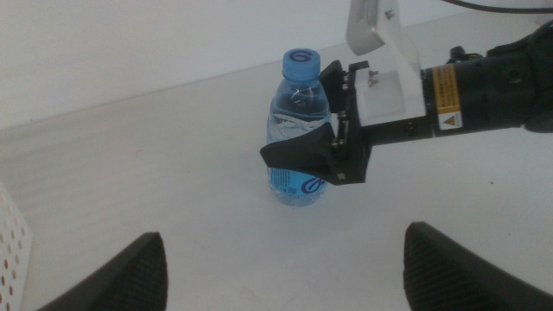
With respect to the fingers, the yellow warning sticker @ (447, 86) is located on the right.
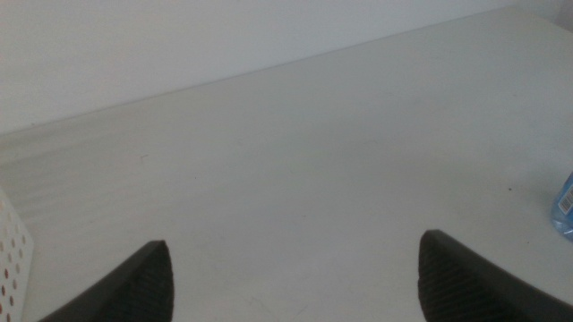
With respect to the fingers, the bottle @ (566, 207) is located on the right.
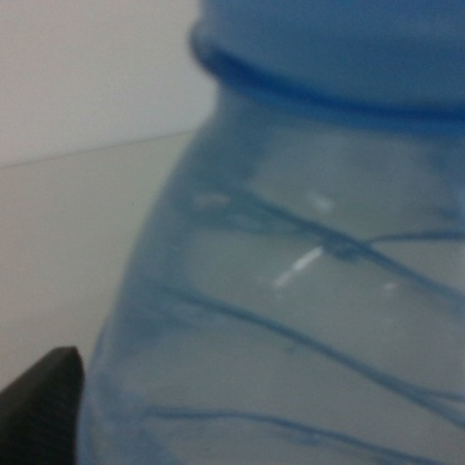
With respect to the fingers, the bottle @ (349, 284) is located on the right.
